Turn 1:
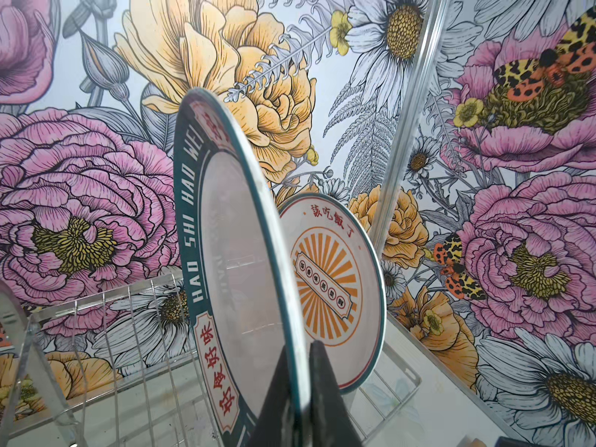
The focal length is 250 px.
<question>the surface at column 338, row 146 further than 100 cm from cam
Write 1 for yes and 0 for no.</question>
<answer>0</answer>
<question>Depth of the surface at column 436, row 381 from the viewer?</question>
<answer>about 60.6 cm</answer>
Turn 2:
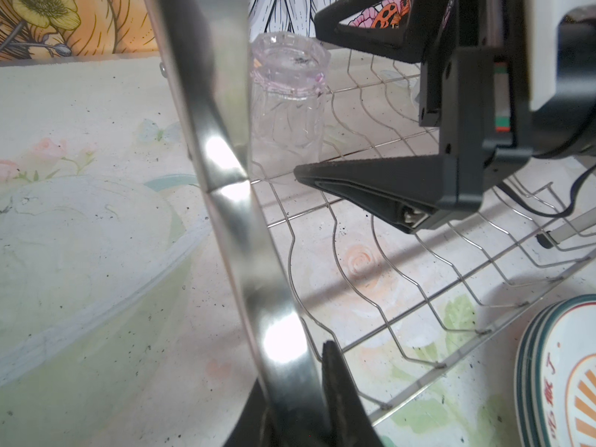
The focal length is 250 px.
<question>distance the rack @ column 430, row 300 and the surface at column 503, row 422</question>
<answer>about 8.8 cm</answer>
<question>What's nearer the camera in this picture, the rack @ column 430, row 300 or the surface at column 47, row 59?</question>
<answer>the rack @ column 430, row 300</answer>
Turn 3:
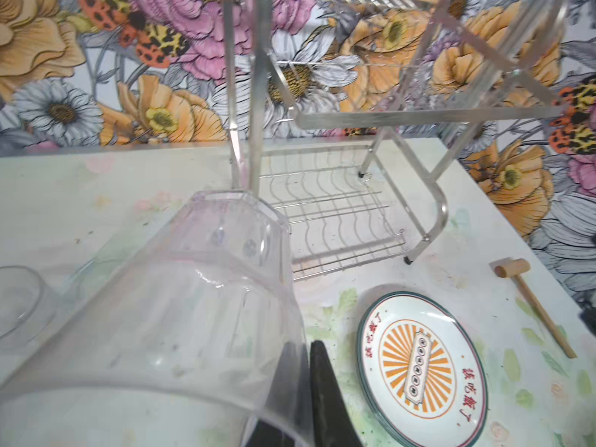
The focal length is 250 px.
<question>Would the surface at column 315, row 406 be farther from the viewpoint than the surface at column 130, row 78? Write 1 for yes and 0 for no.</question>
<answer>0</answer>
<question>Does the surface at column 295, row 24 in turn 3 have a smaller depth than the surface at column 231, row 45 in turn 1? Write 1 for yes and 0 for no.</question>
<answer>0</answer>
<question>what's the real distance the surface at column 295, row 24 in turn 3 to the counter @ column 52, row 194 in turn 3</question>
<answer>about 53.2 cm</answer>
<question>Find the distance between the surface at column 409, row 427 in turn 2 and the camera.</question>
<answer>about 17.4 cm</answer>
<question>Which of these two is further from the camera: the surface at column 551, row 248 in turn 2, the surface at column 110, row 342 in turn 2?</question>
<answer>the surface at column 551, row 248 in turn 2</answer>
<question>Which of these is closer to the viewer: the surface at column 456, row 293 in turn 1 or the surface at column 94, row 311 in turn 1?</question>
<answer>the surface at column 94, row 311 in turn 1</answer>
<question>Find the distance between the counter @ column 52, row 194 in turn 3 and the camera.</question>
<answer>about 45.5 cm</answer>
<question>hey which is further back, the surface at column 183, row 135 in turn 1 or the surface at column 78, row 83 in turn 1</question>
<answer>the surface at column 78, row 83 in turn 1</answer>
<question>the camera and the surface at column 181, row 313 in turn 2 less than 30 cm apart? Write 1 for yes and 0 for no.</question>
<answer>1</answer>
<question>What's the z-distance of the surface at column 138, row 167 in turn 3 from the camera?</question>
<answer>about 52.1 cm</answer>
